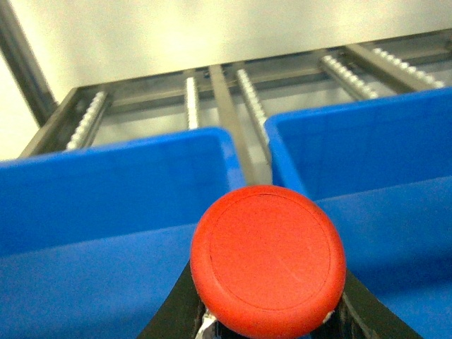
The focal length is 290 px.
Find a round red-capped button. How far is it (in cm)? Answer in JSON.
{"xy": [267, 260], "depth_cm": 6.2}
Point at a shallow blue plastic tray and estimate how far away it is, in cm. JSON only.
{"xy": [109, 268], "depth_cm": 39.5}
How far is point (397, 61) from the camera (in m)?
0.848
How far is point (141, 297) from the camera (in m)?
0.363
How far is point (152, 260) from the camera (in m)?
0.395
